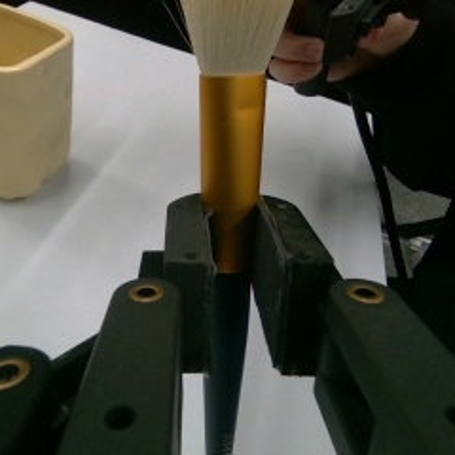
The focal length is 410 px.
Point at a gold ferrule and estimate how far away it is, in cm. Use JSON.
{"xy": [230, 93], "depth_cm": 8.3}
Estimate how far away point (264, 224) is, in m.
0.085
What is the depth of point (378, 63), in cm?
30.4
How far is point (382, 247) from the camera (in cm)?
37.2
